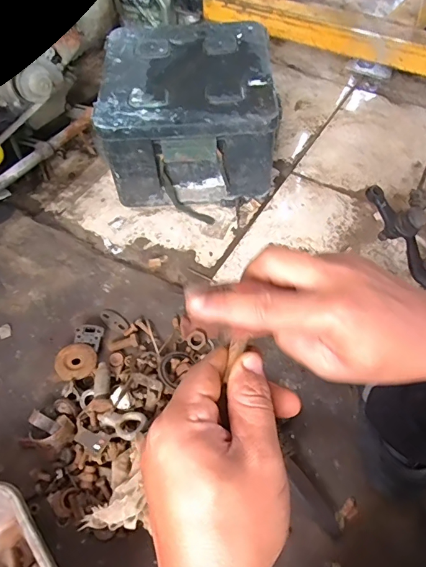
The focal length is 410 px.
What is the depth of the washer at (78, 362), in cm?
74.7
